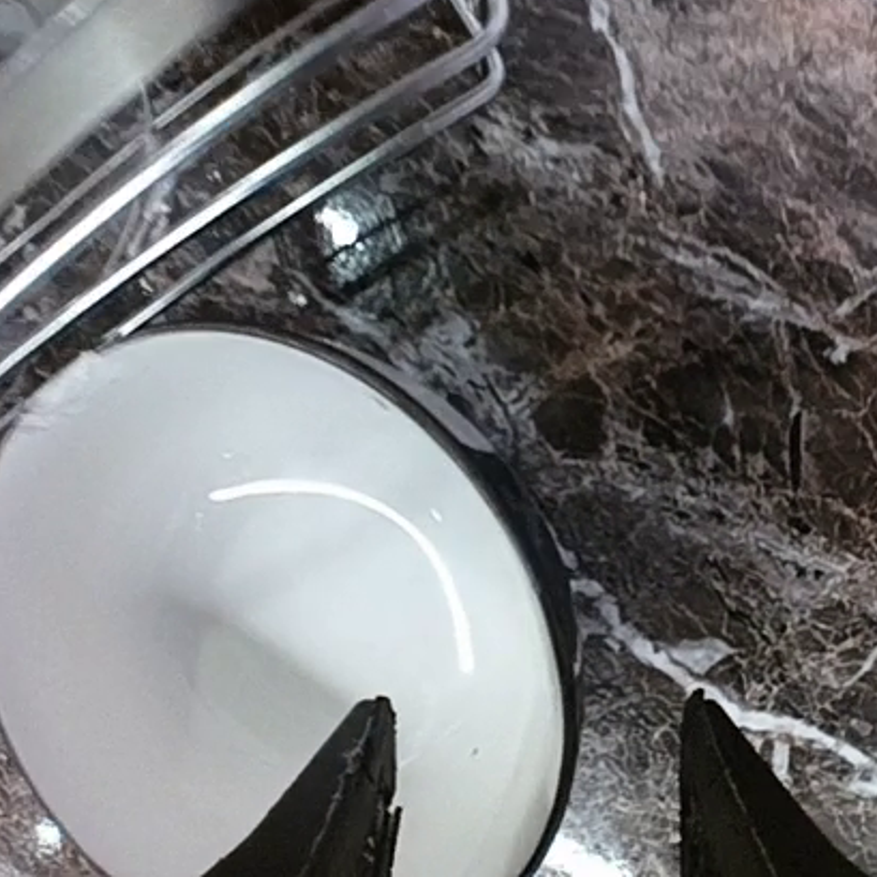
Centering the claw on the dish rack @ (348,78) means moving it 4.7 centimeters left and 7.8 centimeters up.
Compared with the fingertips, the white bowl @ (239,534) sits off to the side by 6.6 centimeters left.
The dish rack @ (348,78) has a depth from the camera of 17.0 centimeters.
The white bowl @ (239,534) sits 15.1 centimeters from the camera.
